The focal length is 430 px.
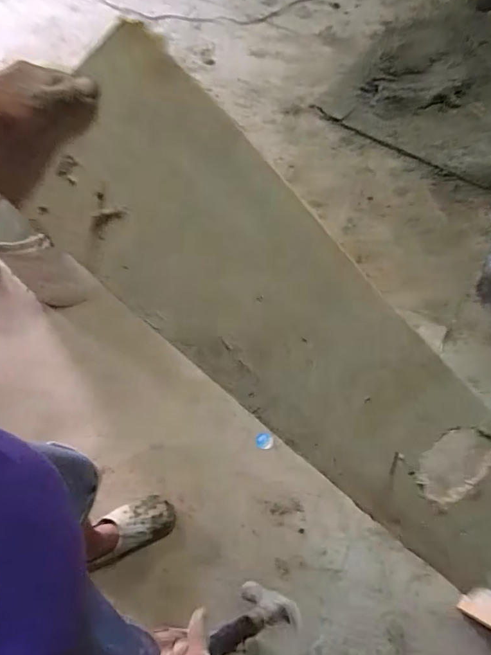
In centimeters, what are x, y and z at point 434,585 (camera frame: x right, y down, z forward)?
(51.0, 69.7, 114.4)

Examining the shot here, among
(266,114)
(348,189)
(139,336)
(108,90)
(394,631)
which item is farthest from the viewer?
(266,114)

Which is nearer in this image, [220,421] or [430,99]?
[220,421]

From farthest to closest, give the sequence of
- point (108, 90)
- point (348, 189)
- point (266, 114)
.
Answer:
point (266, 114) > point (348, 189) > point (108, 90)

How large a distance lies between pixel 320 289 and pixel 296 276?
0.031 meters

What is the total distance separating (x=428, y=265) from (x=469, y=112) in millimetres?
1064

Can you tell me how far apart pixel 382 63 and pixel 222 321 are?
246.1cm

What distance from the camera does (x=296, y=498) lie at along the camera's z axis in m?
1.255

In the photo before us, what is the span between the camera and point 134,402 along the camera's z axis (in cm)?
140.9

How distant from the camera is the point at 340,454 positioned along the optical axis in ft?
1.809

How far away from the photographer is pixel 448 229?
5.841 feet

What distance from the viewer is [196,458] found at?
52.35 inches

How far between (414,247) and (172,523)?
137.4 cm

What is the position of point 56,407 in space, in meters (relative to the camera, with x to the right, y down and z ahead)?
(-0.604, 0.257, 1.396)

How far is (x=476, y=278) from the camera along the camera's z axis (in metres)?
1.627

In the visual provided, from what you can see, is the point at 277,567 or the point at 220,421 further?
the point at 220,421

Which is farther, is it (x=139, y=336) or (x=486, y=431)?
(x=139, y=336)

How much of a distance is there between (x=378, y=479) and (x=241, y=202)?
39.9cm

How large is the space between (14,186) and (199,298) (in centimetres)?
21.1

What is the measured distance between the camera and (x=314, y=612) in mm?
1129

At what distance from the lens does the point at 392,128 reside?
2.086 m

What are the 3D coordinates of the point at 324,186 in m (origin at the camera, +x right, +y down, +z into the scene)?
(0.349, -0.619, 1.870)

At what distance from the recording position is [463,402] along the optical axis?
54.0cm
